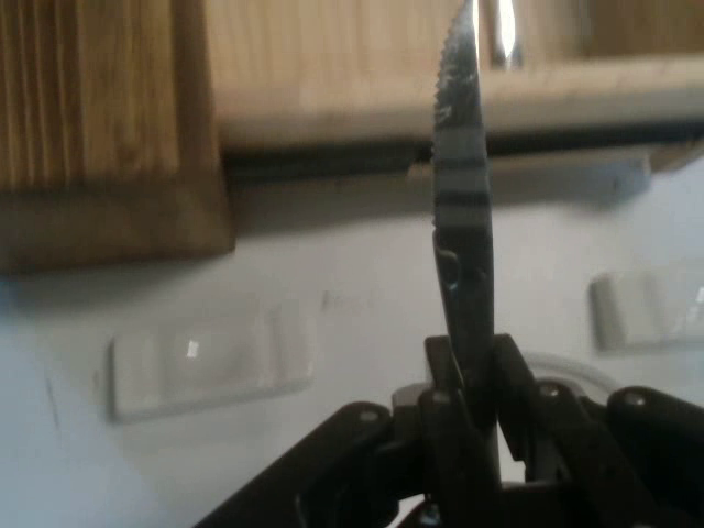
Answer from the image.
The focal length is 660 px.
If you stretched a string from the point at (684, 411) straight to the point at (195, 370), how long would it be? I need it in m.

About 0.254 metres

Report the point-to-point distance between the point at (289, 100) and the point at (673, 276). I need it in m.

About 0.255 metres

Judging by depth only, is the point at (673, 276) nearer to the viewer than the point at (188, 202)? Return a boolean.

False

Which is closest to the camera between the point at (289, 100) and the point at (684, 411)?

The point at (684, 411)

